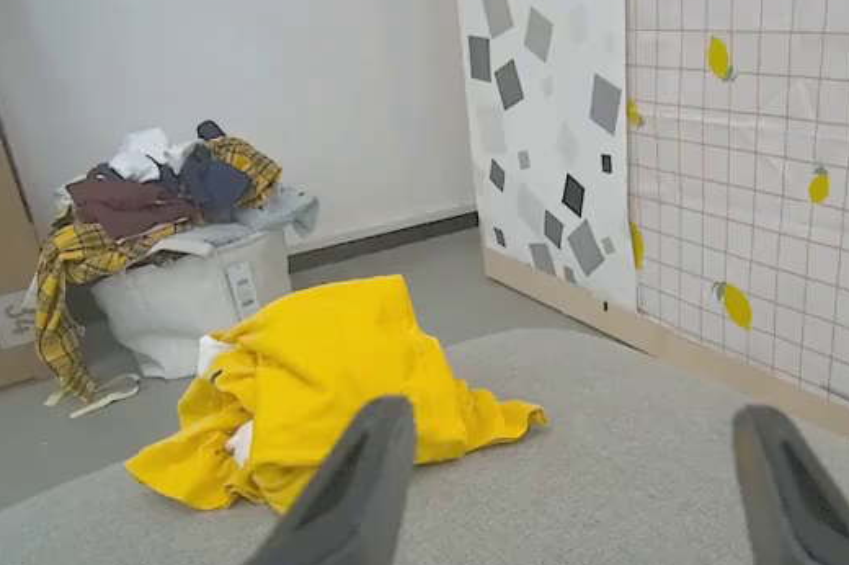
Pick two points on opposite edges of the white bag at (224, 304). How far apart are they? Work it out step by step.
Actual size ≈ 33.6 cm
Opposite edges: (115, 335), (289, 286)
Apparent size = sqrt((289 - 115)^2 + (335 - 286)^2) = 181 px
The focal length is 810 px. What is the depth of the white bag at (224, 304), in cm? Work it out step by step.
Distance from the camera = focal length * actual size / apparent size = 810 * 33.6 / 181 = 150.4 cm
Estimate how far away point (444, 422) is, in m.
0.467
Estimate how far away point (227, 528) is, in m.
0.439
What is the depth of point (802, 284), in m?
1.093
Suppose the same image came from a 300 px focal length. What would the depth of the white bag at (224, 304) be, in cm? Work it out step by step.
Distance from the camera = focal length * actual size / apparent size = 300 * 33.6 / 181 = 55.7 cm
